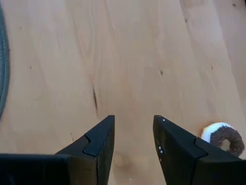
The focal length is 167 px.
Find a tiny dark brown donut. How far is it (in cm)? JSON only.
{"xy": [222, 138], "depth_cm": 19.7}
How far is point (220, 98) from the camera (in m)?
0.219
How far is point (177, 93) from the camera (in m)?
0.211
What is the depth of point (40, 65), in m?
0.188
